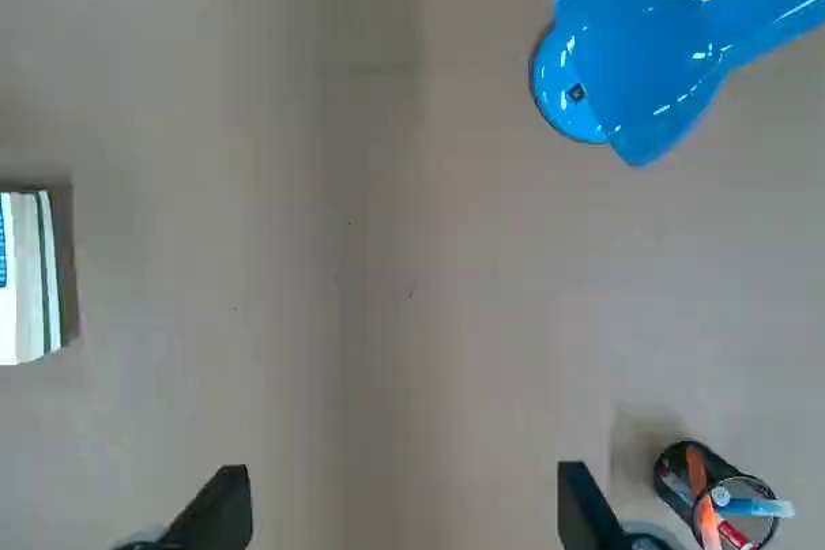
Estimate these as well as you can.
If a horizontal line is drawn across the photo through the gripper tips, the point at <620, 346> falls above it.
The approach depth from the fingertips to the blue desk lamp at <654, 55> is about 121 mm.
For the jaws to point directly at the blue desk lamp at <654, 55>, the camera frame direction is up.
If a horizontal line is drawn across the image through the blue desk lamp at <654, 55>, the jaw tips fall below it.
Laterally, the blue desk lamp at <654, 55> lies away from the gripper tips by 115 mm right.
